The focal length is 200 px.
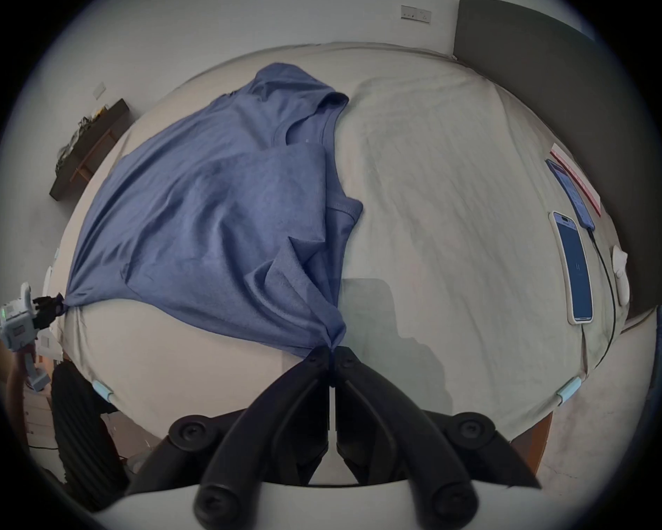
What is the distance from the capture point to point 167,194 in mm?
194

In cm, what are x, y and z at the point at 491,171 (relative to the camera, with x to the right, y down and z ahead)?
(20.1, -11.8, 17.8)

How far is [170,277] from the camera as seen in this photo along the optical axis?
149mm

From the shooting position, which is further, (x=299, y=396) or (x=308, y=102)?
(x=308, y=102)

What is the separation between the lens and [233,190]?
18.6cm

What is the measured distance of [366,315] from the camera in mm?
138

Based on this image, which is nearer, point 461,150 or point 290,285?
point 290,285

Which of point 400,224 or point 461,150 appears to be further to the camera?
point 461,150

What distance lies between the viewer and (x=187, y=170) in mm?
208

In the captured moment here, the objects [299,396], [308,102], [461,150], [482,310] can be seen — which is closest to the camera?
[299,396]

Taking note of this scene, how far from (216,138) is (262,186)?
0.172 meters

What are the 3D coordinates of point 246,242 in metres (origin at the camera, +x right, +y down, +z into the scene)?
(-0.072, -0.019, 0.161)

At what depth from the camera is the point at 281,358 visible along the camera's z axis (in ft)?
0.443

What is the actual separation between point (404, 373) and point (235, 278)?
14.5 centimetres

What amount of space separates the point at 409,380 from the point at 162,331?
0.774ft

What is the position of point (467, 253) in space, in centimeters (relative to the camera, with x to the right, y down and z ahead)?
(11.7, -1.0, 14.4)

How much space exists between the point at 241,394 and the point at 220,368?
0.095 feet

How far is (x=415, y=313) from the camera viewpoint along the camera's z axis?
5.28 inches

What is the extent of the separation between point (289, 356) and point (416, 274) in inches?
4.49

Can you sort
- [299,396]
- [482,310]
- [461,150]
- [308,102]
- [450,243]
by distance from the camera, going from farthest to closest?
[308,102] → [461,150] → [450,243] → [482,310] → [299,396]

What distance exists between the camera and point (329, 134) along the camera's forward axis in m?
0.208

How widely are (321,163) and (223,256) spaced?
12.5 cm

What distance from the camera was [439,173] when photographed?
0.177 metres
